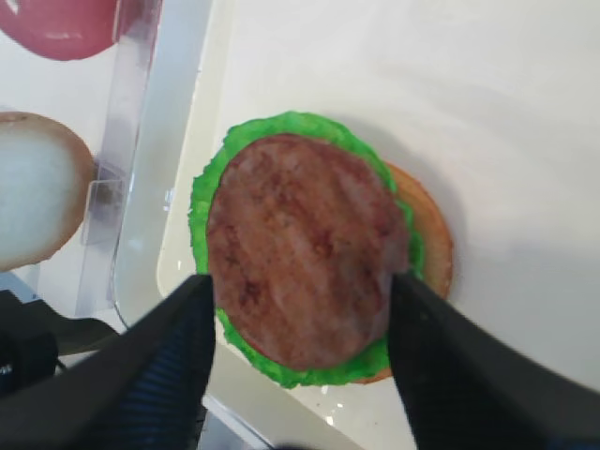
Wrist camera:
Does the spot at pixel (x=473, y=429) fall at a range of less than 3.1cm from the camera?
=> no
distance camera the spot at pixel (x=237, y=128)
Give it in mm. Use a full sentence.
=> From the lens, the spot at pixel (x=237, y=128) is about 205mm away.
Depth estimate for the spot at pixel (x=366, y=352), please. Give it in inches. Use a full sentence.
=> From where the picture was taken, the spot at pixel (x=366, y=352) is about 7.1in away.
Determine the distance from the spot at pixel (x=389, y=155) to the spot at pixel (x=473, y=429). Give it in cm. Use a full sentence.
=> Between the spot at pixel (x=389, y=155) and the spot at pixel (x=473, y=429), the distance is 13.7cm.
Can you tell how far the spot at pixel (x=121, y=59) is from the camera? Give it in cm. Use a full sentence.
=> In camera coordinates, the spot at pixel (x=121, y=59) has a depth of 28.0cm.
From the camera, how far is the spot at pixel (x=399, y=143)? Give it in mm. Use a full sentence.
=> Along the camera's viewing axis, the spot at pixel (x=399, y=143) is 191mm out.
